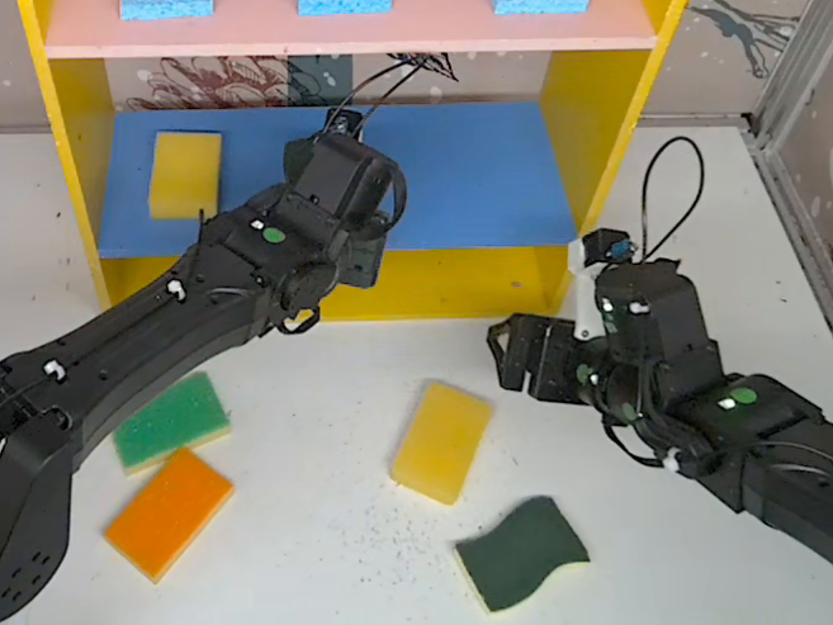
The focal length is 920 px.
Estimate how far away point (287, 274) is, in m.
0.622
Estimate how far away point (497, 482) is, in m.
0.920
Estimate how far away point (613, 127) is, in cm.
81.8
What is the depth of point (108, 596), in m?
0.847
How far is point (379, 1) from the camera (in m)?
0.745
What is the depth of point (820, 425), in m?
0.578
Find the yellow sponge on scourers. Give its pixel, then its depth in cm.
(441, 436), 96.2 cm
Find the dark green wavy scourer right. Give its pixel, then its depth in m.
(520, 547), 0.865 m
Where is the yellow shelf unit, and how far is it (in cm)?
(501, 53), 121.0 cm
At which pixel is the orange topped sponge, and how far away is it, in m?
(167, 516), 0.889 m
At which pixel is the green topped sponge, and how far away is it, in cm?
(189, 413), 95.2 cm
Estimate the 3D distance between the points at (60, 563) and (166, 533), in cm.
36.6
